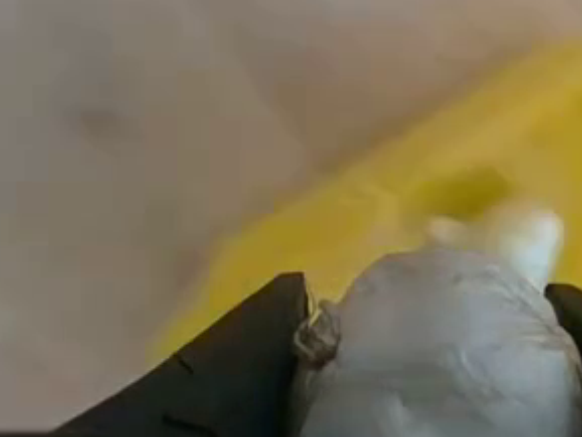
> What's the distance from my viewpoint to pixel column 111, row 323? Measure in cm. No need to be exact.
around 20 centimeters
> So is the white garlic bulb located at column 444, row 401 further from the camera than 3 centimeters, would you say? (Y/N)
Y
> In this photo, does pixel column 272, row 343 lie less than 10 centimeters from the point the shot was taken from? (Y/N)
Y
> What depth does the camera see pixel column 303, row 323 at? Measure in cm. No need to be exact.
around 9 centimeters
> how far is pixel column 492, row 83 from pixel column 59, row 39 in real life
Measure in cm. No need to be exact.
around 12 centimeters
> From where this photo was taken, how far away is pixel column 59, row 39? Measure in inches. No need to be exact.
around 7 inches
